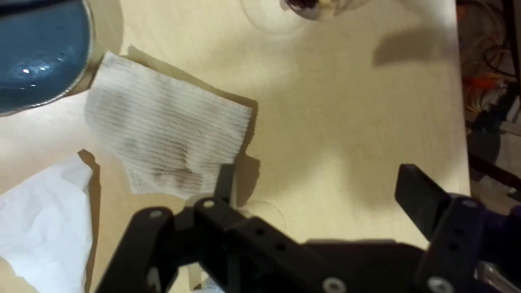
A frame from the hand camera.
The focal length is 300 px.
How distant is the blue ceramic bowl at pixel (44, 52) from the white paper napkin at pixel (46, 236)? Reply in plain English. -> They're about 25.4cm apart.
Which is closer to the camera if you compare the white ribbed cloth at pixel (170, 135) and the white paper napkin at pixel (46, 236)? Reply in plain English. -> The white ribbed cloth is closest.
